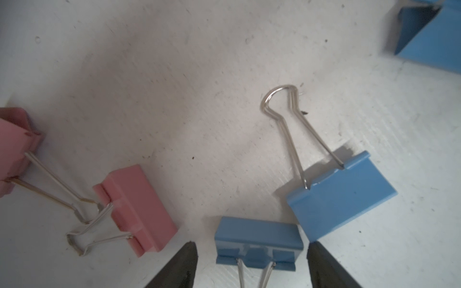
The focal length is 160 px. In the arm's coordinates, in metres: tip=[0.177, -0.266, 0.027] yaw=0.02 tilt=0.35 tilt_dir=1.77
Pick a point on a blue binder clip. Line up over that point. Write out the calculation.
Blue binder clip: at (351, 189)
Spot straight below the gripper: (245, 246)
Gap right in the picture ≈ 0.059 m
Gap up in the picture ≈ 0.033 m
Picture right, in the arm's axes = (cos(yaw), sin(yaw)) = (cos(0.02), sin(0.02)) = (1.000, 0.020)
Picture up, in the arm's axes = (-sin(yaw), cos(yaw)) = (-0.020, 1.000)
Move = gap right * picture right + gap up * picture up = 0.059 * (1.000, 0.020) + 0.033 * (-0.020, 1.000) = (0.058, 0.034) m
Goal = tip + move = (0.177, -0.266) + (0.058, 0.034) = (0.235, -0.232) m
Distance to move = sqrt(0.058^2 + 0.034^2) = 0.067 m
Lined up already (within 0.02 m)? 0.067 >= 0.02, so no
